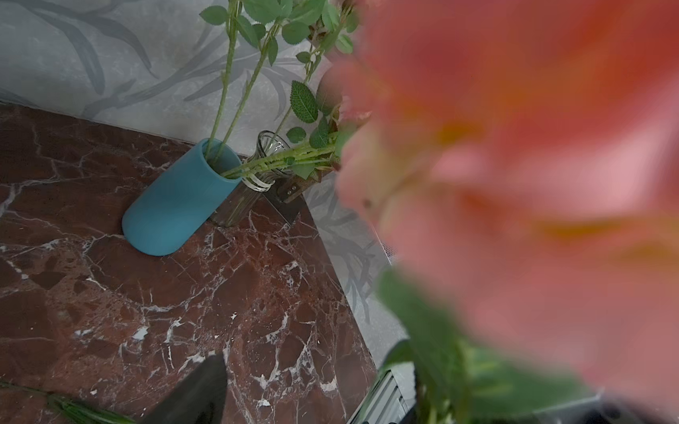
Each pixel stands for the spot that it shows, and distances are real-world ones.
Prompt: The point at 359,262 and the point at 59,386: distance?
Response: Measured point to point, the point at 359,262 and the point at 59,386 are 73.4 centimetres apart.

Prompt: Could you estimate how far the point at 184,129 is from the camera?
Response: From the lens, the point at 184,129 is about 62.9 centimetres away.

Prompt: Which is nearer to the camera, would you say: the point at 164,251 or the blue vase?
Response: Looking at the point at 164,251 and the blue vase, what sits nearer the lens is the blue vase.

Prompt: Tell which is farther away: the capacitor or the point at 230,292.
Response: I can't answer that: there isn't a capacitor in the photo.

